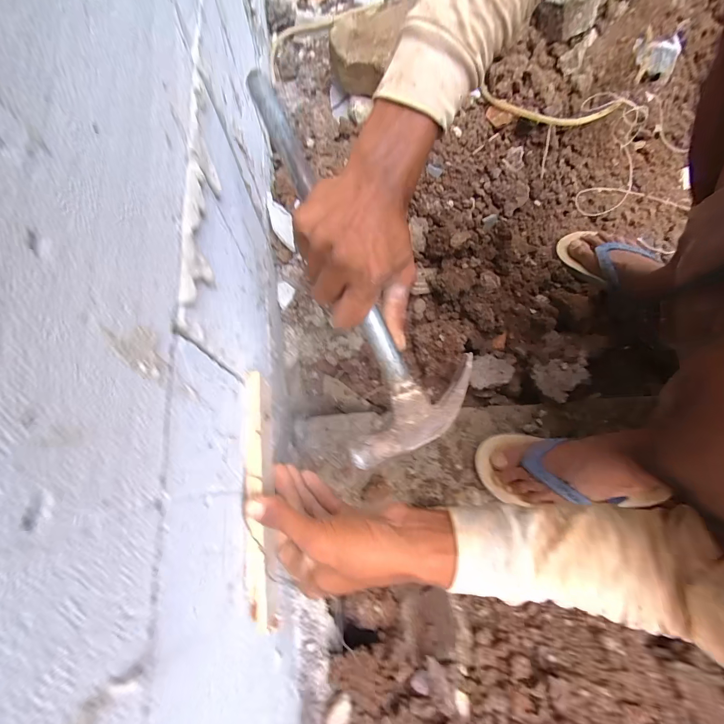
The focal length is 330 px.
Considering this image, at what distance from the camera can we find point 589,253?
589 mm

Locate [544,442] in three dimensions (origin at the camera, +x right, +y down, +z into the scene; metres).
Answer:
(0.255, 0.112, 0.464)

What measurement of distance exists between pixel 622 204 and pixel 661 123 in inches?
8.98

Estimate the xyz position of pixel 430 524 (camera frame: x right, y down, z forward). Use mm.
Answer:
(53, 125, 257)

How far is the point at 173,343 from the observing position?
0.181 metres

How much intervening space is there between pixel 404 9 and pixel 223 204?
54.8cm

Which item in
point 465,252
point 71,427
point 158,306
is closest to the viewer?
point 71,427

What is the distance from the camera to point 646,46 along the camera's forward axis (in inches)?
23.79

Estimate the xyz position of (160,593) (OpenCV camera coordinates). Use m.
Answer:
(-0.089, 0.102, 0.148)

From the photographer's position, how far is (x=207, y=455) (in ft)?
0.691

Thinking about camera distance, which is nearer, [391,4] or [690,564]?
[690,564]

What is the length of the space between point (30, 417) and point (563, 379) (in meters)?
0.582

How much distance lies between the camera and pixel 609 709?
0.340 m

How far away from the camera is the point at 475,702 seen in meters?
0.365

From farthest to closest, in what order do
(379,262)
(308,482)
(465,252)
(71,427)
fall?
(465,252)
(308,482)
(379,262)
(71,427)

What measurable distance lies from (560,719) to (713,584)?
246mm

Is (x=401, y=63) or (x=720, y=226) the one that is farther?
(x=720, y=226)

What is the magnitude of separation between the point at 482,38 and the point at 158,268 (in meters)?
0.267

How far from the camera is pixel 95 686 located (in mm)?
108

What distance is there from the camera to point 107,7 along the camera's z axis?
15.4cm

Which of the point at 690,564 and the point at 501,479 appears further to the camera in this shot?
the point at 501,479

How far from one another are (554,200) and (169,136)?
681 millimetres

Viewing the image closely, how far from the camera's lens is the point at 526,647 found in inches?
15.10
